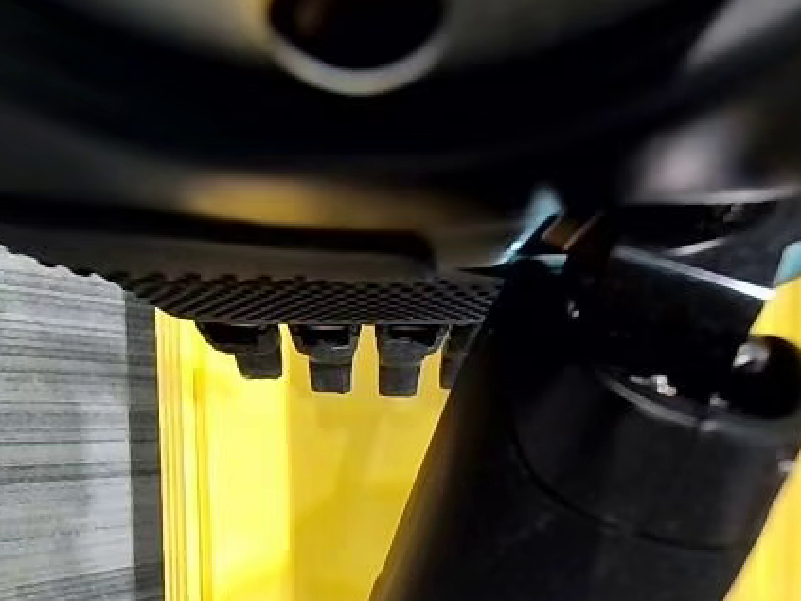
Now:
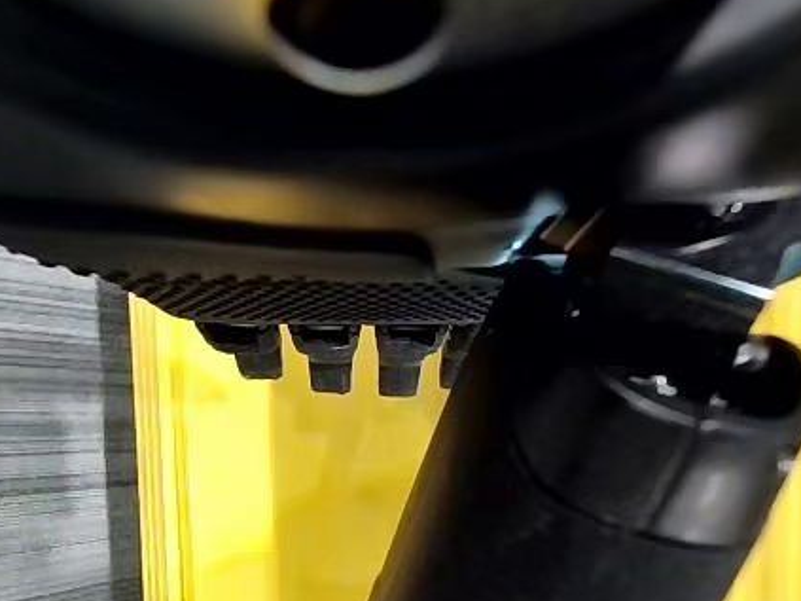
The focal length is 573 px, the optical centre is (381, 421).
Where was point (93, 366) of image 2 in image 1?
[119, 359]
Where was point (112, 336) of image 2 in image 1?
[138, 330]
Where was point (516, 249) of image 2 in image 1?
on the gripper
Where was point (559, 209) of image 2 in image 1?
on the gripper
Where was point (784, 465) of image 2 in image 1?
on the gripper
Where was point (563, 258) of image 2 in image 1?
on the gripper
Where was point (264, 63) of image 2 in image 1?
on the gripper
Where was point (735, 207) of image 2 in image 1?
on the gripper
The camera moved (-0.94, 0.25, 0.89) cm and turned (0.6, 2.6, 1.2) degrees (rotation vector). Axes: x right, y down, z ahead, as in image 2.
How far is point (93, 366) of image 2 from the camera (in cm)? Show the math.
Same point in image 1: (119, 359)
Lens distortion: small
Without the rotation = (119, 359) rotated by (-0.6, -2.6, -1.2) degrees = (86, 370)
Shift in x = 86 - 93 = -7 px, too small to triangulate
Depth by eye ~ 57.3 cm
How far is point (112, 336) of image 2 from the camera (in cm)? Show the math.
Same point in image 1: (138, 330)
Lens distortion: small
Without the rotation = (138, 330) rotated by (-0.6, -2.6, -1.2) degrees = (105, 340)
Shift in x = 105 - 112 = -7 px, too small to triangulate
Depth by eye ~ 58.7 cm
